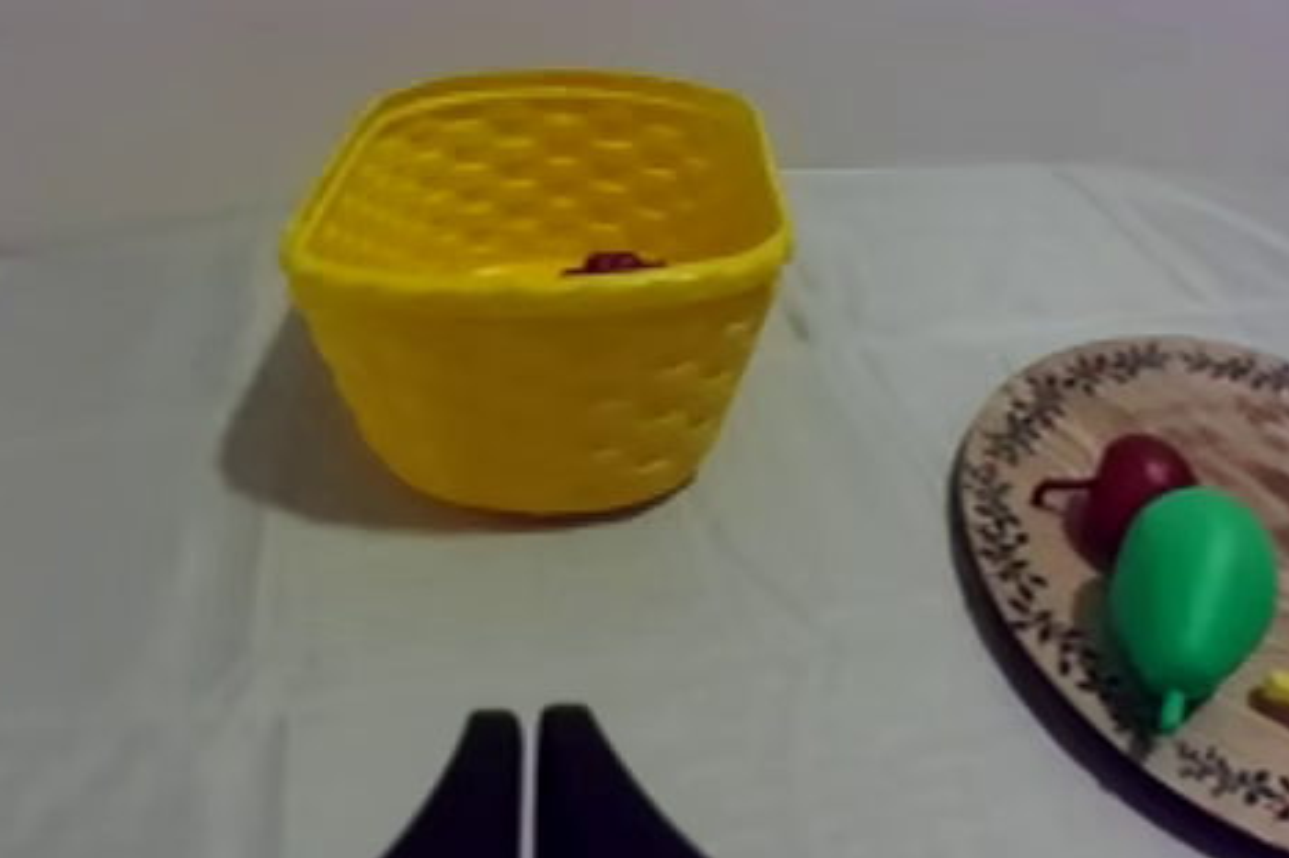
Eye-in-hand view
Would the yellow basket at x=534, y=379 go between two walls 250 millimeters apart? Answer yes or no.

Yes

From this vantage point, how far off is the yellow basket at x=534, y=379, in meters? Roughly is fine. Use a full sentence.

The yellow basket at x=534, y=379 is at a depth of 0.37 meters.

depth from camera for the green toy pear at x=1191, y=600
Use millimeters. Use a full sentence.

The green toy pear at x=1191, y=600 has a depth from the camera of 299 millimeters.

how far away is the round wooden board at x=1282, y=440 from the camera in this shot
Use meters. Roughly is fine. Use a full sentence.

The camera is separated from the round wooden board at x=1282, y=440 by 0.43 meters.

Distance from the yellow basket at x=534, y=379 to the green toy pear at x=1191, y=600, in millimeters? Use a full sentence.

Between the green toy pear at x=1191, y=600 and the yellow basket at x=534, y=379, the distance is 240 millimeters.

